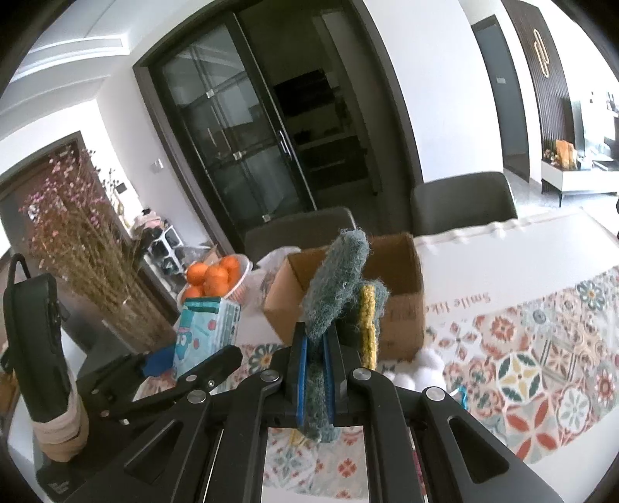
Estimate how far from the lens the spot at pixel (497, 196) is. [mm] 559 mm
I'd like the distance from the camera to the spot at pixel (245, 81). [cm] 112.5 cm
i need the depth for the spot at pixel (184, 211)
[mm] 1651 mm
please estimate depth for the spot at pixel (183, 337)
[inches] 6.3 in
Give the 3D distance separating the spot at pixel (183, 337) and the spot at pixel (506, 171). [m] 3.623 m
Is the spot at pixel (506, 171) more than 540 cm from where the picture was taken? no
